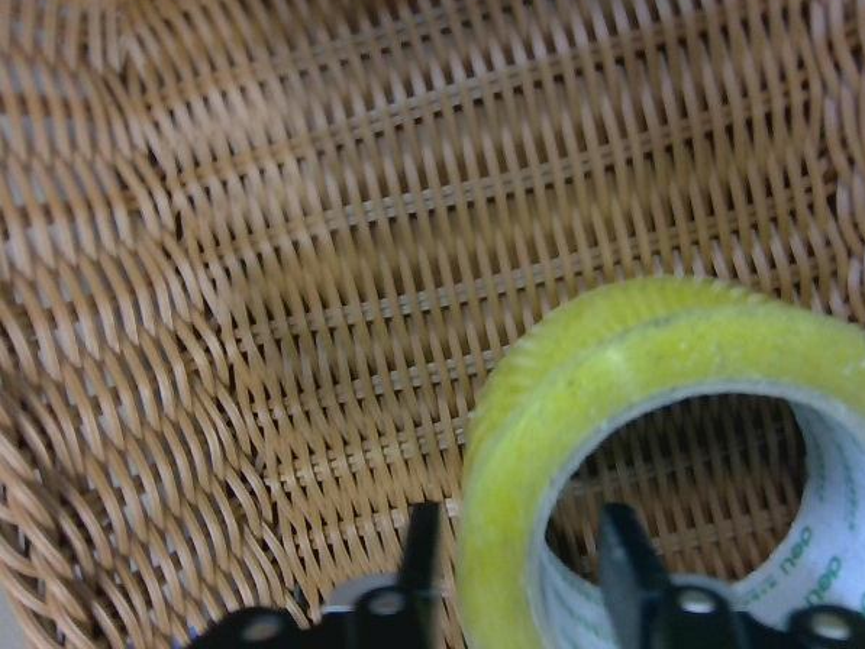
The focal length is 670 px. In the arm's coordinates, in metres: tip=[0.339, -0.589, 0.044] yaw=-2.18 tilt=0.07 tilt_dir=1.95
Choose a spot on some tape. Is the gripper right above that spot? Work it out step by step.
Tape: pixel (632, 348)
Where the gripper would land: (519, 544)
Gap right in the image ≈ 0.021 m
Gap up in the image ≈ 0.052 m
Image right, in the arm's axes = (cos(yaw), sin(yaw)) = (cos(-2.18), sin(-2.18)) = (-0.572, -0.820)
Image up, in the arm's axes = (-sin(yaw), cos(yaw)) = (0.820, -0.572)
Move = gap right × image right + gap up × image up = 0.021 × (-0.572, -0.820) + 0.052 × (0.820, -0.572) = (0.031, -0.047) m
New position = tip + move = (0.339, -0.589) + (0.031, -0.047) = (0.370, -0.636) m
Distance to move = √(0.031² + (-0.047)²) = 0.056 m
Lined up (within 0.02 m)? 0.056 ≥ 0.02, so no
